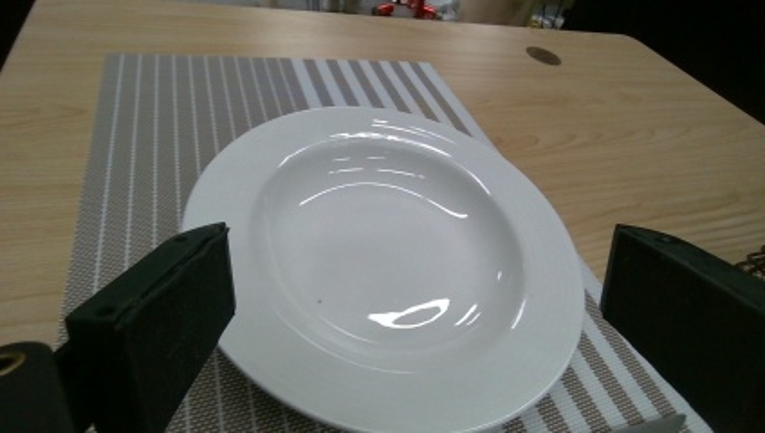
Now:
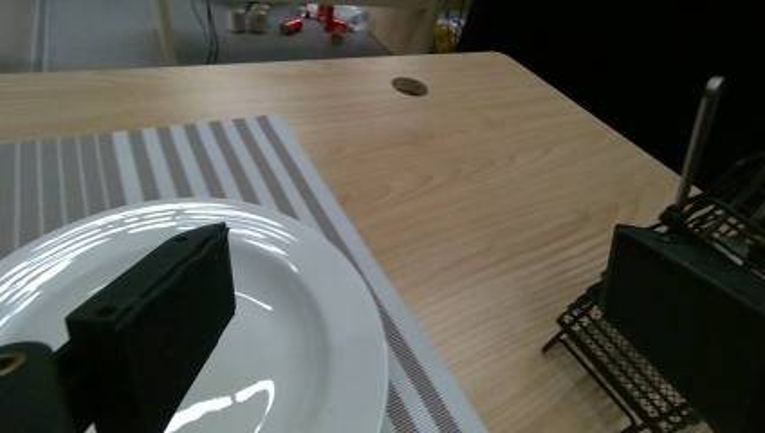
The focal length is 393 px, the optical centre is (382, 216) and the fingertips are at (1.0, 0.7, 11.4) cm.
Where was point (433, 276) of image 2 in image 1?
[587, 219]
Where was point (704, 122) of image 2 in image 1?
out of view
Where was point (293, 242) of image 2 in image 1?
[476, 161]
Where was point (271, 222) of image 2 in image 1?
[448, 140]
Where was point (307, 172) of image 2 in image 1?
[461, 114]
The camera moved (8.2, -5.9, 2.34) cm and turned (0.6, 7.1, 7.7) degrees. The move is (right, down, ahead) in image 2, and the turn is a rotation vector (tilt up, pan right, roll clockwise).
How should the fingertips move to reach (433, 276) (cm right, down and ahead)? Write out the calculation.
In image 1: (587, 219)
Lens distortion: small
With the camera's turn undone = (587, 219) rotated by (-0.6, -7.1, -7.7) degrees = (528, 200)
Parallax in x = 528 - 433 = 95 px
Pixels from centre = 528 - 382 = 146 px
Depth = (focal length * move right - pixels from centre * move ahead) / parallax = (393 * 8.2 - 146 * 2.34) / 95 = (3222.6 - 341.64) / 95 = 2880.96 / 95 = 30.3 cm
Right of the camera = (x - centre x) * depth / focal length = (433 - 382) * 30.3 / 393 = 3.9 cm
Down from the camera = (y - centre y) * depth / focal length = (276 - 216) * 30.3 / 393 = 4.6 cm
Offset = (right, down, depth) - fingertips = (3.9, 4.6, 30.3) - (1.0, 0.7, 11.4) = (2.9, 3.9, 18.9) cm
Between the fingers? no
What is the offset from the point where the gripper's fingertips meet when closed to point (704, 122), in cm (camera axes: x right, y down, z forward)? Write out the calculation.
In image 1: out of view, so can't triangulate
Depth ≈ 15.5 cm
Right of the camera ≈ 12.9 cm
Down from the camera ≈ -3.8 cm
Offset = (right, down, depth) - fingertips = (12.9, -3.8, 15.5) - (1.0, 0.7, 11.4) = (11.9, -4.5, 4.1) cm
Between the fingers? no
